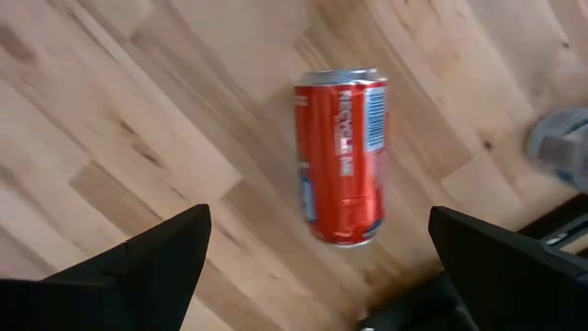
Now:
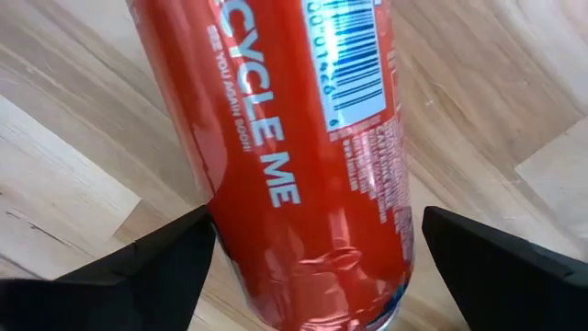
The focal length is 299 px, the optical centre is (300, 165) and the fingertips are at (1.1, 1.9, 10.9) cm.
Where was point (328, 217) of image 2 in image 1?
[363, 184]
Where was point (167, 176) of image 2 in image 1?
[262, 166]
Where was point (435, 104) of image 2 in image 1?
[406, 147]
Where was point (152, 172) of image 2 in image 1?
[254, 164]
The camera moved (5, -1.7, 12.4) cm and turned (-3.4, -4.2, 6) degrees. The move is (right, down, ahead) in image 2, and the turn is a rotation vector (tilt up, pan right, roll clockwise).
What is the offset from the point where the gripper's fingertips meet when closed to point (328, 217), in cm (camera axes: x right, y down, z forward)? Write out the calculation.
Same point in image 1: (363, 184)
Lens distortion: small
With the camera's turn undone = (363, 184) rotated by (3.4, 4.2, -6) degrees = (387, 158)
Shift in x = 387 − 328 = 59 px
Pixels from centre = 387 − 300 = 87 px
Depth = (focal length × move right − pixels from centre × move ahead) / shift = (299 × 5 − 87 × 12.4) / 59 = (1495 − 1078.8) / 59 = 416.2 / 59 = 7.1 cm
Right of the camera = (x − centre x) × depth / focal length = (328 − 300) × 7.1 / 299 = 0.7 cm
Down from the camera = (y − centre y) × depth / focal length = (217 − 165) × 7.1 / 299 = 1.2 cm
From the fingertips = (right, down, depth) − fingertips = (0.7, 1.2, 7.1) − (1.1, 1.9, 10.9) = (-0.4, -0.7, -3.8) cm
If I closed now, would that point be between the fingertips? no
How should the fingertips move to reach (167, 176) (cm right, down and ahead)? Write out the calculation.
Same point in image 1: (262, 166)
Lens distortion: small
With the camera's turn undone = (262, 166) rotated by (3.4, 4.2, -6) degrees = (283, 151)
Shift in x = 283 − 167 = 116 px
Pixels from centre = 283 − 300 = -17 px
Depth = (focal length × move right − pixels from centre × move ahead) / shift = (299 × 5 − (-17) × 12.4) / 116 = (1495 − (-210.8)) / 116 = 1705.8 / 116 = 14.7 cm
Right of the camera = (x − centre x) × depth / focal length = (167 − 300) × 14.7 / 299 = -6.5 cm
Down from the camera = (y − centre y) × depth / focal length = (176 − 165) × 14.7 / 299 = 0.5 cm
From the fingertips = (right, down, depth) − fingertips = (-6.5, 0.5, 14.7) − (1.1, 1.9, 10.9) = (-7.6, -1.4, 3.8) cm
If I closed now, would that point be between the fingertips? no
